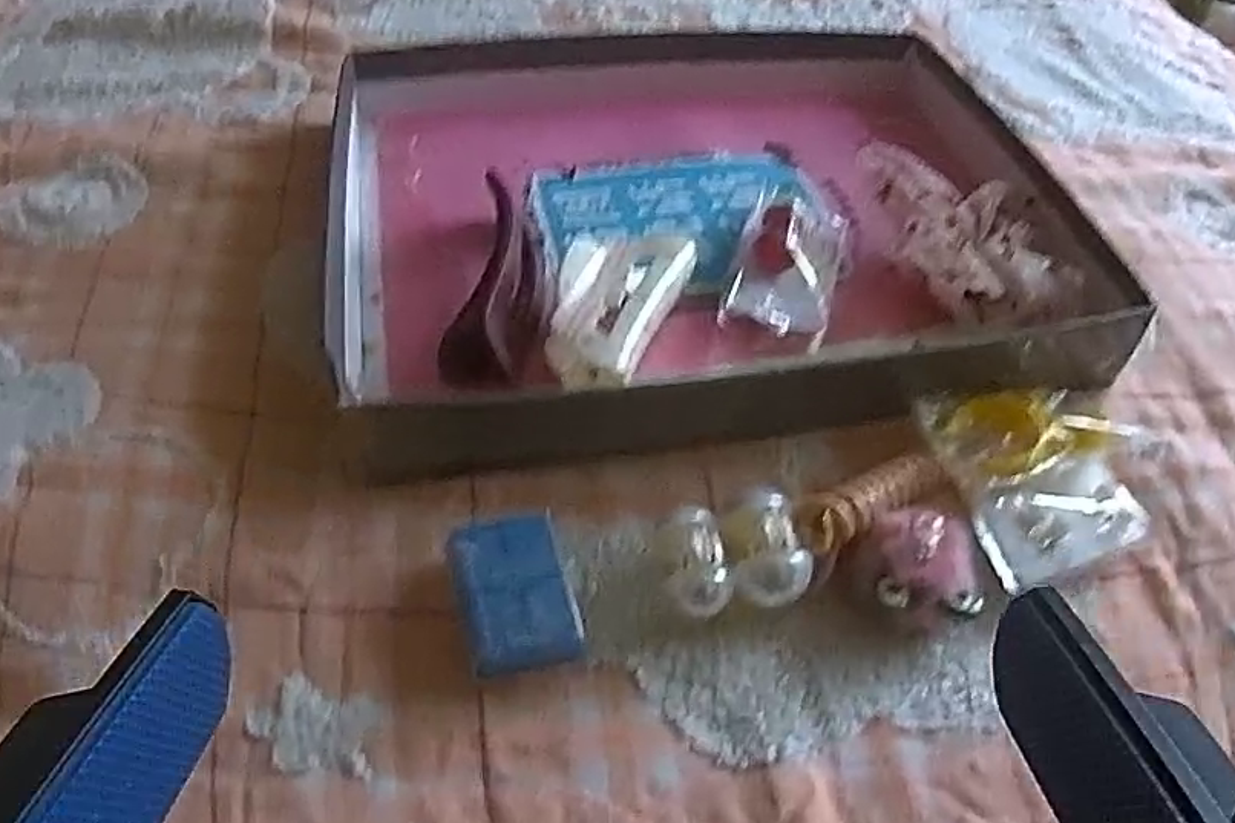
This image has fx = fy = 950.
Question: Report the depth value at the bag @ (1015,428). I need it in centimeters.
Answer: The bag @ (1015,428) sits about 29.8 centimeters away.

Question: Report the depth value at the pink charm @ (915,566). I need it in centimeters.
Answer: The pink charm @ (915,566) sits about 26.4 centimeters away.

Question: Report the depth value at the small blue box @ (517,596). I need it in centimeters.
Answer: The small blue box @ (517,596) sits about 24.9 centimeters away.

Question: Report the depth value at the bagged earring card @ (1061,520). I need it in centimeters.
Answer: The bagged earring card @ (1061,520) sits about 29.2 centimeters away.

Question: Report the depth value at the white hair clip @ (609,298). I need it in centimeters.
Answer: The white hair clip @ (609,298) sits about 32.1 centimeters away.

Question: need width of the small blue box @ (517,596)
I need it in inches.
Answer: Something like 1.2 inches.

